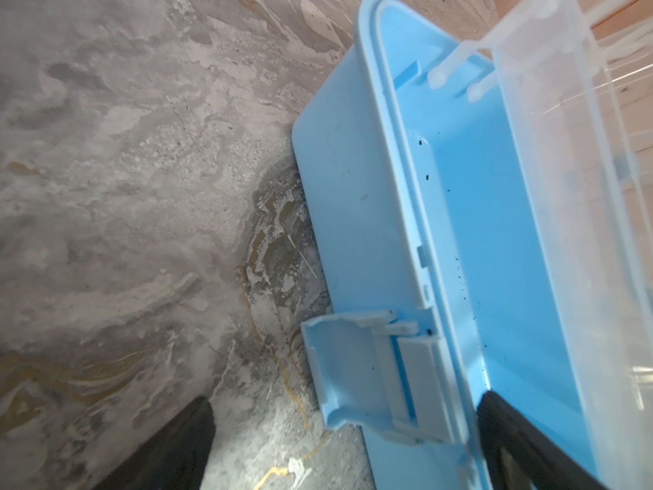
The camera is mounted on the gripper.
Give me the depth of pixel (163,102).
0.124 m.
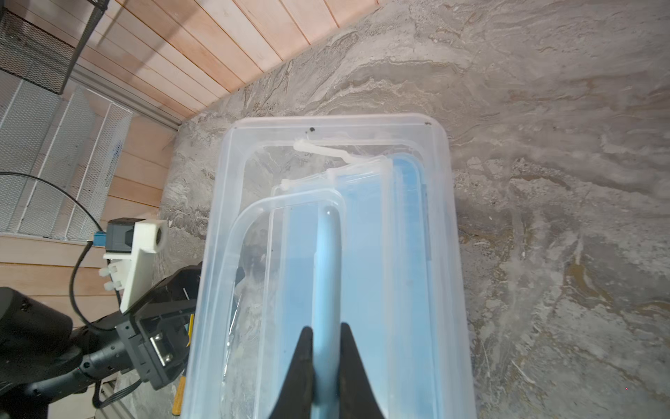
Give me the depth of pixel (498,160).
0.228 m.
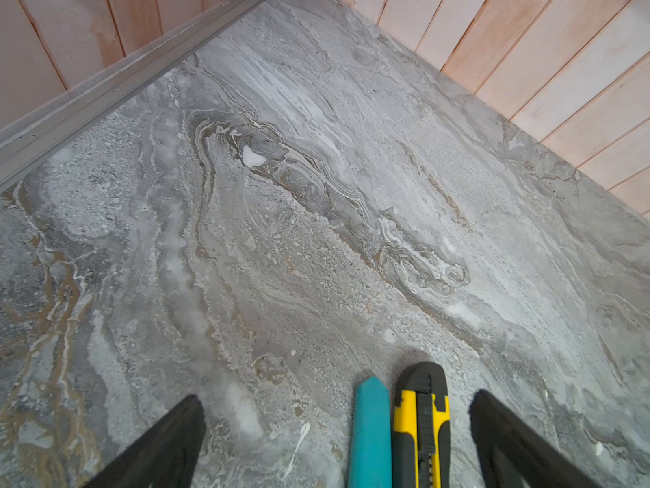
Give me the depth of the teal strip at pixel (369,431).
0.173 m.
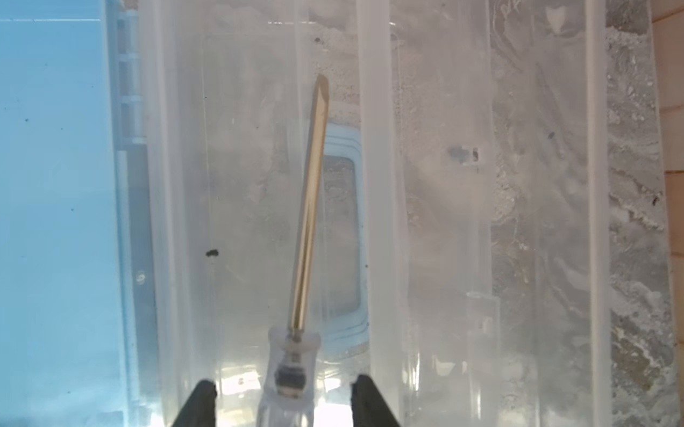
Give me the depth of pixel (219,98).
0.203 m.
